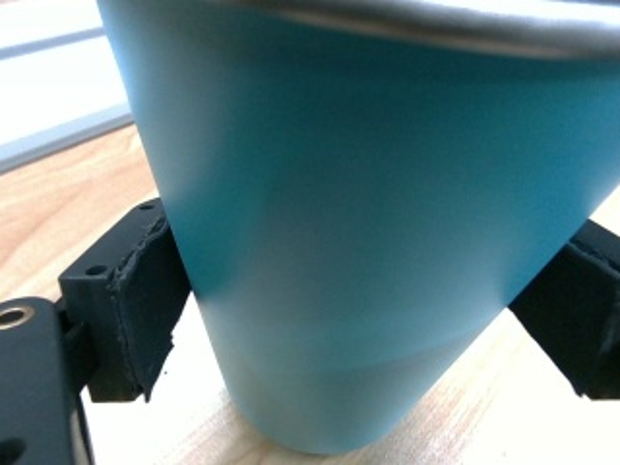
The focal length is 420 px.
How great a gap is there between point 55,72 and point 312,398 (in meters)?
0.231

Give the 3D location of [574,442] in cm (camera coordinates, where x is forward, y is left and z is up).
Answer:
(13.1, -8.4, -6.7)

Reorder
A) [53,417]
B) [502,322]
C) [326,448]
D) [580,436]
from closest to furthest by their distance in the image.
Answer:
[53,417] < [326,448] < [580,436] < [502,322]

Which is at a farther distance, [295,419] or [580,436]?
[580,436]

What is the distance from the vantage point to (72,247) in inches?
6.52

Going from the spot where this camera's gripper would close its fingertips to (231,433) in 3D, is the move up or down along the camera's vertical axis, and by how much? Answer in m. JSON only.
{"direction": "down", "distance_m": 0.057}

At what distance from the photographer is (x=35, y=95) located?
0.210 metres

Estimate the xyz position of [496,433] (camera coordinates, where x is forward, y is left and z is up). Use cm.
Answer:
(13.1, -5.9, -6.3)

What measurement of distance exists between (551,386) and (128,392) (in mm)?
137

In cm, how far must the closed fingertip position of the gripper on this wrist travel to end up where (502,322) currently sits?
8.6

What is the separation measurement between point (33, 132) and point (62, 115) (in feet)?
0.054

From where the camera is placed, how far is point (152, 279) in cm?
7.9

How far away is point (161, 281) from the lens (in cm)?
8.3

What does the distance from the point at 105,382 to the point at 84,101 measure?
0.597 feet

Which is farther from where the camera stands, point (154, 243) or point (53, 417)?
point (154, 243)

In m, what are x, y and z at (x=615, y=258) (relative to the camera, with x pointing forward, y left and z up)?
(0.072, -0.053, -0.005)

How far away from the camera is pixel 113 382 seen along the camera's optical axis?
0.074 m

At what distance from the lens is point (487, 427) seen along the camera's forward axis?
0.132m

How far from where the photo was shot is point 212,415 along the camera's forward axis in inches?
5.01

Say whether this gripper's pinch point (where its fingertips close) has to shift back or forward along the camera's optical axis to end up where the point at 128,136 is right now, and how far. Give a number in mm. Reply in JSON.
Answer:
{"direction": "forward", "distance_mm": 106}

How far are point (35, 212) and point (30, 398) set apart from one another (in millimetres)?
151

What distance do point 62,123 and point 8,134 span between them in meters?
0.022

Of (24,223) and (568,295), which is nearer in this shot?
(568,295)

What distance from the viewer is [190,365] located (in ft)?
0.452

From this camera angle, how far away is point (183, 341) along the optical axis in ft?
0.469

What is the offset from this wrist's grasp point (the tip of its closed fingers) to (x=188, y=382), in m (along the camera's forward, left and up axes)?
(0.022, 0.050, -0.046)

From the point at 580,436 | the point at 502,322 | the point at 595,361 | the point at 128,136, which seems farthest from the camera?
the point at 128,136
